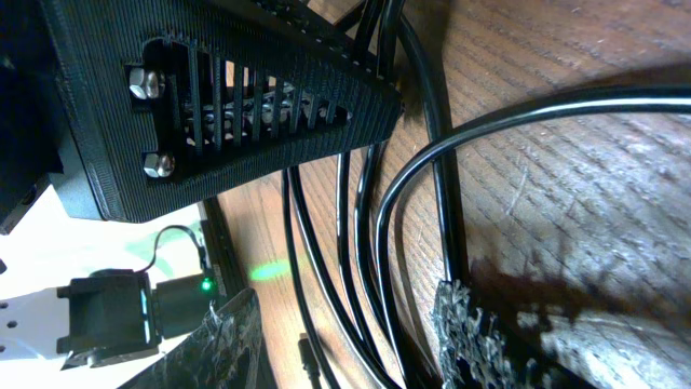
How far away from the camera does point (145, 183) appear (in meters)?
0.084

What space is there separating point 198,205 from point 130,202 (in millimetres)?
429

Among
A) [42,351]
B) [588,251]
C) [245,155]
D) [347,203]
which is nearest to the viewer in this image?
[588,251]

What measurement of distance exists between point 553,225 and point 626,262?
1.4 centimetres

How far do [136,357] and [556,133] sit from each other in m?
0.411

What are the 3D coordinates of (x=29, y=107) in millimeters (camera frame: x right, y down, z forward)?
(-62, -17, 69)

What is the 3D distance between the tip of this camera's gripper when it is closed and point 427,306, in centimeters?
3.2

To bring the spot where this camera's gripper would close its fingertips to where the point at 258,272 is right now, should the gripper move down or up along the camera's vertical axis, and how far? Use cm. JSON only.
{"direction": "down", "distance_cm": 3.7}

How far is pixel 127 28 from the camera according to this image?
0.206 feet

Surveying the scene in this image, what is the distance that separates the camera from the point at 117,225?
3.238 ft

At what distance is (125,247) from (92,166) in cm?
112.2

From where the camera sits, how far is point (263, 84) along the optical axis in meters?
0.084

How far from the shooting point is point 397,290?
0.124 metres

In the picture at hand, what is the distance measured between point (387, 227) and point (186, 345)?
0.238 feet

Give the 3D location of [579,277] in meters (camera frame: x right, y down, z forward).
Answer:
(0.046, 0.017, 0.068)

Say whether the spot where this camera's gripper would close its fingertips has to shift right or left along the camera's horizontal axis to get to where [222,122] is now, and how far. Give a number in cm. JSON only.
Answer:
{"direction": "left", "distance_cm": 3.0}

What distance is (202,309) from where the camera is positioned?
0.383 meters

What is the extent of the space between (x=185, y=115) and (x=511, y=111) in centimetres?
7.4

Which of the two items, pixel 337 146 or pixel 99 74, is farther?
pixel 337 146

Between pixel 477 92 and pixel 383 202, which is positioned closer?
pixel 477 92

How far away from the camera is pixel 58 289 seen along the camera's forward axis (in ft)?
1.077

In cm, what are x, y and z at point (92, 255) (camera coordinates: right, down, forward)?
(-69.6, 17.5, 96.6)

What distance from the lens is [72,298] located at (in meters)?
0.331

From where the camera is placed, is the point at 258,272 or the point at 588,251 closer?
the point at 588,251

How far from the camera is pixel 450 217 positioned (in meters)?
0.093

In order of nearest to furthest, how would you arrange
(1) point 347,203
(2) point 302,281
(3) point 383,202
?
(3) point 383,202
(1) point 347,203
(2) point 302,281

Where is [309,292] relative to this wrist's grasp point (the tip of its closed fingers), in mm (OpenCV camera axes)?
(-19, 23, 111)
